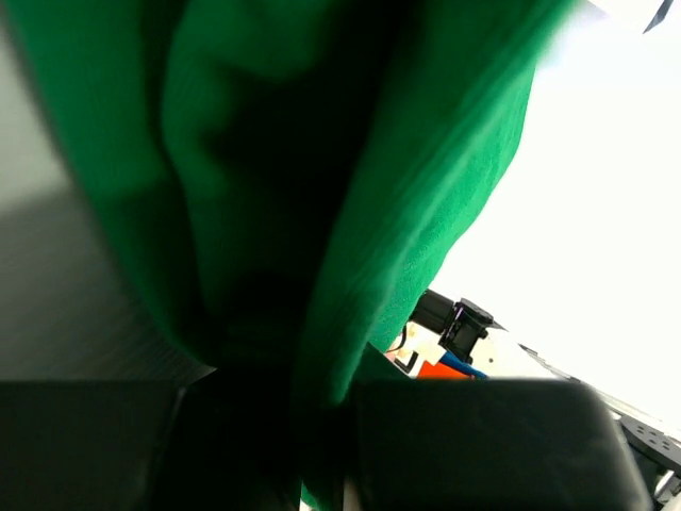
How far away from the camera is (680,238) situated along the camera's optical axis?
745 mm

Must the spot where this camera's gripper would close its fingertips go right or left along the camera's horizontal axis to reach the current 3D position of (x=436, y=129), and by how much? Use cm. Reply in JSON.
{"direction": "right", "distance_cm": 2.0}

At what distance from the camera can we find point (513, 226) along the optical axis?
86.5 centimetres

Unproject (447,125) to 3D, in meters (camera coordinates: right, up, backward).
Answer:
(0.016, 0.020, -0.061)

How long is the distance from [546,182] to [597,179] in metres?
0.09

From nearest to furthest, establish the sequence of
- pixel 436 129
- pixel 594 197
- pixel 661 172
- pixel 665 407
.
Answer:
pixel 436 129, pixel 661 172, pixel 594 197, pixel 665 407

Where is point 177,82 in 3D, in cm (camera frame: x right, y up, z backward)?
(-2.9, 3.3, -7.5)

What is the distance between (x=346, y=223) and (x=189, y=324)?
56mm

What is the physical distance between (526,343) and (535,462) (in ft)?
3.45

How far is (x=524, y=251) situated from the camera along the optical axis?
2.887 feet

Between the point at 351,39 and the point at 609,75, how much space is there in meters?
0.80

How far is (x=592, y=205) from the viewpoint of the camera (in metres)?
0.78

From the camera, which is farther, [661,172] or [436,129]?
[661,172]

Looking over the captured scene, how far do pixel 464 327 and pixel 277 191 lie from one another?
2.014ft

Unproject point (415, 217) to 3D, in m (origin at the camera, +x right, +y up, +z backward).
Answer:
(0.013, 0.007, -0.067)

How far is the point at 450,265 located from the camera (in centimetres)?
96.4

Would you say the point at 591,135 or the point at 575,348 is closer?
the point at 591,135

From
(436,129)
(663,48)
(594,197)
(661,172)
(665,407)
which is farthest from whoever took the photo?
(665,407)

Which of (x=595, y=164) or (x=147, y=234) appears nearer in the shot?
(x=147, y=234)

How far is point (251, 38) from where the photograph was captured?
0.07 m

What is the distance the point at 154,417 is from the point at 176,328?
7.3 cm

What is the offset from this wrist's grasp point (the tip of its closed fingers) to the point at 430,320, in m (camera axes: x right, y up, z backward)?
(0.161, -0.080, -0.535)

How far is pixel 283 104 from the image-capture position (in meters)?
0.08

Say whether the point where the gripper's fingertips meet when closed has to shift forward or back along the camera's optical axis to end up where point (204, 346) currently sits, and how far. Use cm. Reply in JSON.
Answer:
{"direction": "back", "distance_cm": 4.5}

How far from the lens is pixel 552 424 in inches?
1.30

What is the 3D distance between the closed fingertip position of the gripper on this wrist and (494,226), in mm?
813

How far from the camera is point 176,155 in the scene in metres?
0.08
